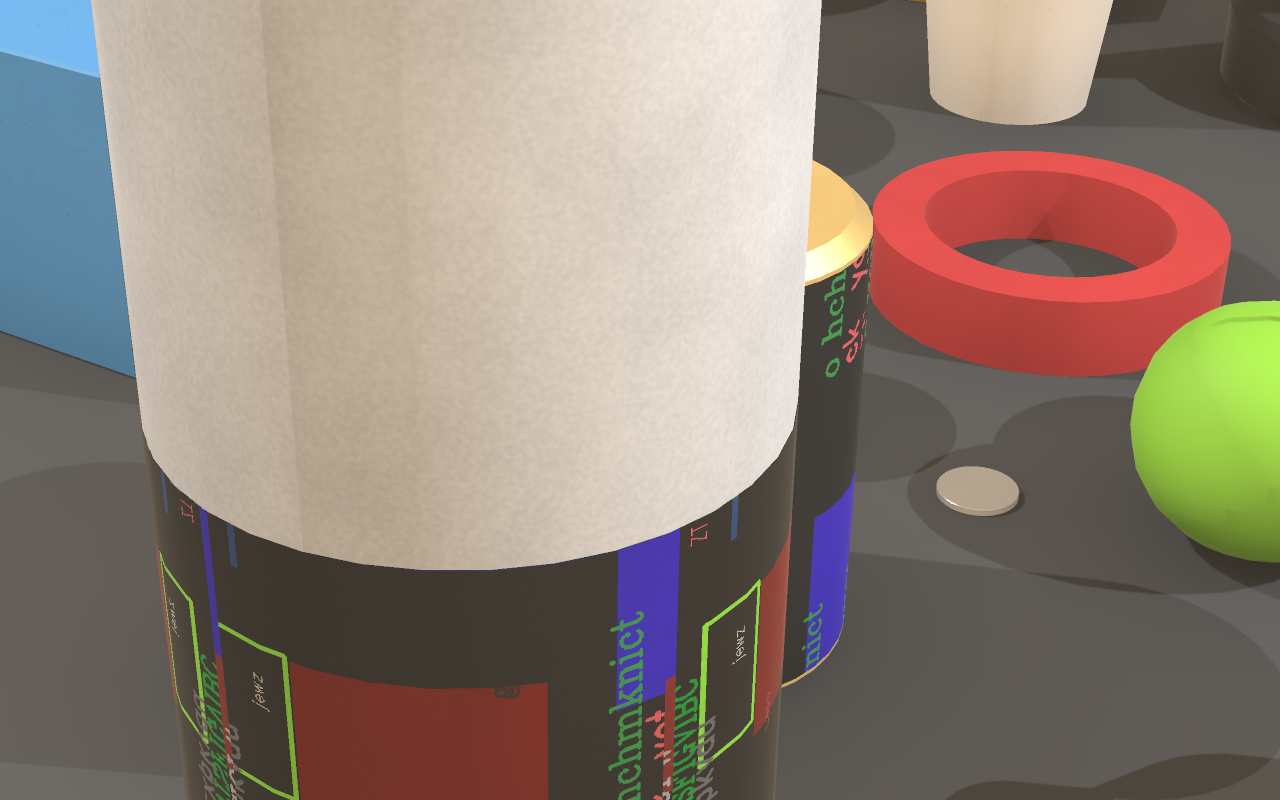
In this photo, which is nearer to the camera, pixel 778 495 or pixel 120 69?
pixel 120 69

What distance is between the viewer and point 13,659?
1.600ft

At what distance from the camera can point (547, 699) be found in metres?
0.261

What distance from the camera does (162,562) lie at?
28.1 centimetres

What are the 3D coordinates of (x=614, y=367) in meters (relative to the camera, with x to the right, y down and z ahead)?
(-0.003, -0.004, 0.241)

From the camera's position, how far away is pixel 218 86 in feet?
0.742

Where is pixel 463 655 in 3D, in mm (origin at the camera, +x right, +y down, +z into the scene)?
(-21, 31, 256)

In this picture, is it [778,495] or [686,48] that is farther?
[778,495]

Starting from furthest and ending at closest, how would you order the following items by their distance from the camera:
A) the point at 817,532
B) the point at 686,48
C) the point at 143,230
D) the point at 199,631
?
the point at 817,532 > the point at 199,631 > the point at 143,230 > the point at 686,48

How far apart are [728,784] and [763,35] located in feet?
0.351

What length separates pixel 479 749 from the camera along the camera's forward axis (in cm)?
26.3

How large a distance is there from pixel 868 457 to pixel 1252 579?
0.105 metres

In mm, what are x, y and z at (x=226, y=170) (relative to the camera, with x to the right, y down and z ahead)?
(-45, -25, 231)

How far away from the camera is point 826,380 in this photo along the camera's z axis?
17.40 inches

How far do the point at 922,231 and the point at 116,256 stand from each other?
0.235 metres

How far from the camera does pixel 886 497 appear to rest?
0.553m

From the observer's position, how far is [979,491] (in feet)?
1.812

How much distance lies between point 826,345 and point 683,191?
8.08 inches

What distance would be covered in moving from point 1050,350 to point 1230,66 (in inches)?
9.53

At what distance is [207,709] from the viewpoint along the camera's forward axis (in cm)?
28.0

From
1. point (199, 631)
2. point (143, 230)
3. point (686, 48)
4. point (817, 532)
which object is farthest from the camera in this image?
point (817, 532)

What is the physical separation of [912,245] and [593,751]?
38.2 centimetres
